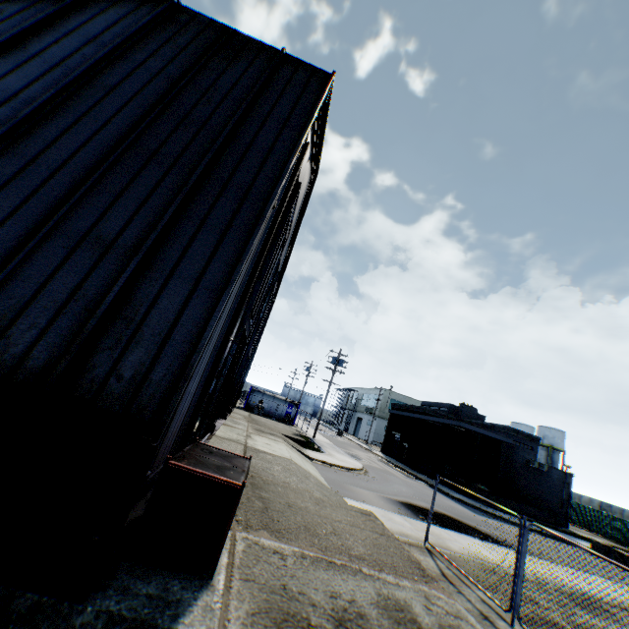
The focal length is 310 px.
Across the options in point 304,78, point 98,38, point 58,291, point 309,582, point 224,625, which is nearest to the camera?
point 224,625

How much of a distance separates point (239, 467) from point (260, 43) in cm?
1022

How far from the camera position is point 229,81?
7324mm

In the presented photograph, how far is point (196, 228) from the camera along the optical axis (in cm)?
542

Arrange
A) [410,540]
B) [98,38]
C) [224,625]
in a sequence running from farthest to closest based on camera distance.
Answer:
[410,540]
[98,38]
[224,625]

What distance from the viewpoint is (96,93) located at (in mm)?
6129

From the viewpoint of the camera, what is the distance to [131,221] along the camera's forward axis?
516cm

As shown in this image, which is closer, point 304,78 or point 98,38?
point 98,38

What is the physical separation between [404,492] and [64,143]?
2280 centimetres

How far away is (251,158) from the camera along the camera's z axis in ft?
21.2

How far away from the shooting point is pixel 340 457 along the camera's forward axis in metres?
24.9

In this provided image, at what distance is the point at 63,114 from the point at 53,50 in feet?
6.22

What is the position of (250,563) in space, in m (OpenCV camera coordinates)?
(-1.00, 3.88, 4.90)

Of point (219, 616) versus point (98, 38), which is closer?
point (219, 616)

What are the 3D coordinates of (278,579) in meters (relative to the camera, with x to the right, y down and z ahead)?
(-0.54, 3.99, 4.74)

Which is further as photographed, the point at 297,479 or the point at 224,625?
the point at 297,479

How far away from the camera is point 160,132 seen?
6.13 m

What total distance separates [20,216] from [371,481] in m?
21.3

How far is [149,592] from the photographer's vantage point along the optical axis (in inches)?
143

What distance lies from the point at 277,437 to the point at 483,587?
13.4m

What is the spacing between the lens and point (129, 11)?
747cm

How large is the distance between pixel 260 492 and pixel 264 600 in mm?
4422

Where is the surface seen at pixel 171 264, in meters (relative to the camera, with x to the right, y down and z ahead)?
(-2.28, -0.79, 5.02)
